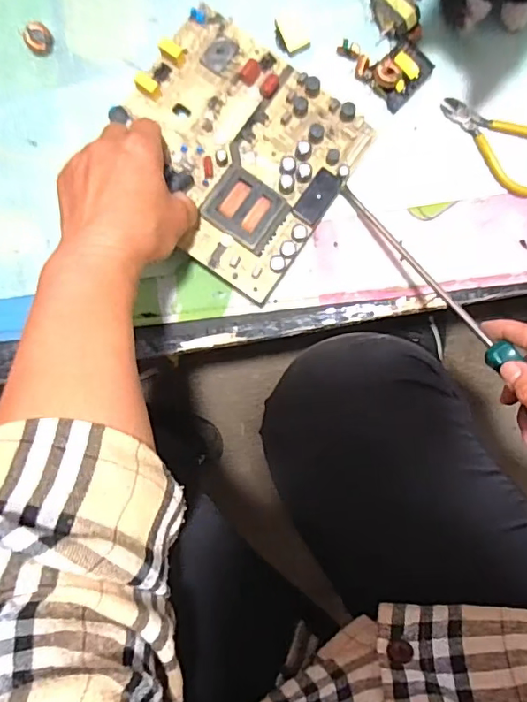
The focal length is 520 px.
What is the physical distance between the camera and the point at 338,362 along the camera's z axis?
327mm

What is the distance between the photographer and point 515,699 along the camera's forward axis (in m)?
0.217

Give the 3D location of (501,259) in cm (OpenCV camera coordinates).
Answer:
(21.1, -8.1, 44.4)

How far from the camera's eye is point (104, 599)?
0.769ft

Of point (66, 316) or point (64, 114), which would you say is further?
point (64, 114)

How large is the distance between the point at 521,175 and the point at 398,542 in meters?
0.324

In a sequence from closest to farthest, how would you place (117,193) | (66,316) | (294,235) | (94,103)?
(66,316) → (117,193) → (294,235) → (94,103)

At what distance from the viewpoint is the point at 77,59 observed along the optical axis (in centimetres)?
47.7

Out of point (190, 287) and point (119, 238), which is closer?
point (119, 238)

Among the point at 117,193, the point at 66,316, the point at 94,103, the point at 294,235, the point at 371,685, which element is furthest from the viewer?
the point at 94,103

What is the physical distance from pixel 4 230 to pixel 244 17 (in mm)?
276

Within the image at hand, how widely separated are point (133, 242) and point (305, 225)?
156mm

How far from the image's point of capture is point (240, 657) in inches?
14.25

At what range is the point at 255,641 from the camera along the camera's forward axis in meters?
0.380

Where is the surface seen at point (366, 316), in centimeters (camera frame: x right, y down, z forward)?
(9.5, -3.1, 46.6)

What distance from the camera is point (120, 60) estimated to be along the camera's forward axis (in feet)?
1.541

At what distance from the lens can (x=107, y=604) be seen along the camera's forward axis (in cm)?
23.5

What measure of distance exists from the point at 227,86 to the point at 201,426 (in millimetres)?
434

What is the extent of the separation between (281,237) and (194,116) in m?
0.124

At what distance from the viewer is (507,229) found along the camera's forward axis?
0.439 meters

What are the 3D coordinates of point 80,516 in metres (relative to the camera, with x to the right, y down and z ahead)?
(-0.083, 0.076, 0.246)

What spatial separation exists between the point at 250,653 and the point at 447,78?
481mm
